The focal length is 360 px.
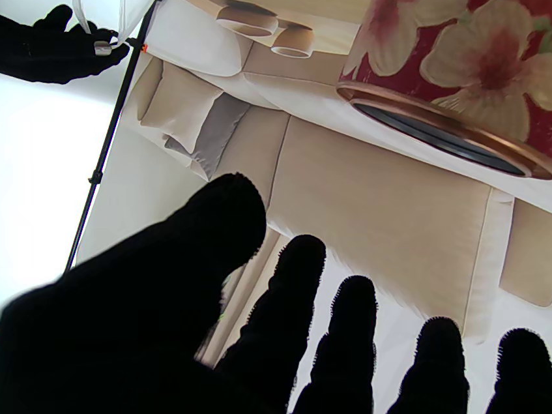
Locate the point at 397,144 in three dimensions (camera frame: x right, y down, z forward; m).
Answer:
(0.197, -0.101, 0.568)

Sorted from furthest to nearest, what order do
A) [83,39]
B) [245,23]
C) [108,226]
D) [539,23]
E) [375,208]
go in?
[108,226] → [245,23] → [375,208] → [83,39] → [539,23]

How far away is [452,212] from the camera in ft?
1.657

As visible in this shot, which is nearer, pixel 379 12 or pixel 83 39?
pixel 379 12

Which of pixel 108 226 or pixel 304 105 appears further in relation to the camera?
pixel 108 226

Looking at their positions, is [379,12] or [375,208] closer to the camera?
[379,12]

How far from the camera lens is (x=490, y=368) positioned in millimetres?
455

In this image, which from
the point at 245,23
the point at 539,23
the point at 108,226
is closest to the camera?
the point at 539,23

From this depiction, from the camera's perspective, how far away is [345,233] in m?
0.599

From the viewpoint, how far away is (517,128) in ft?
0.357

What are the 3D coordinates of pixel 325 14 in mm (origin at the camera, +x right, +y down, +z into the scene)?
(79, -303, 561)

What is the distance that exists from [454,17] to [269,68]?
2.093 ft

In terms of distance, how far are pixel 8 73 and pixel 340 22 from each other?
445 mm

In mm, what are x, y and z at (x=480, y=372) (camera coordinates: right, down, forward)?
(276, 223, 460)

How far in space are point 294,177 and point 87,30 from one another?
405 millimetres

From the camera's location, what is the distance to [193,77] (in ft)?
2.861

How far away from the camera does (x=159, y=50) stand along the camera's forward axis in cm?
87.3

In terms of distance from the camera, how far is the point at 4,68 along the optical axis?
36.6 cm

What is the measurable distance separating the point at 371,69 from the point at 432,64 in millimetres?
21

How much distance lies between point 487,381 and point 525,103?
1.583ft

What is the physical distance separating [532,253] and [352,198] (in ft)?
0.890

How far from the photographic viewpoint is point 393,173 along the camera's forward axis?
57.5cm

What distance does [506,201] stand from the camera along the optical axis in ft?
1.580
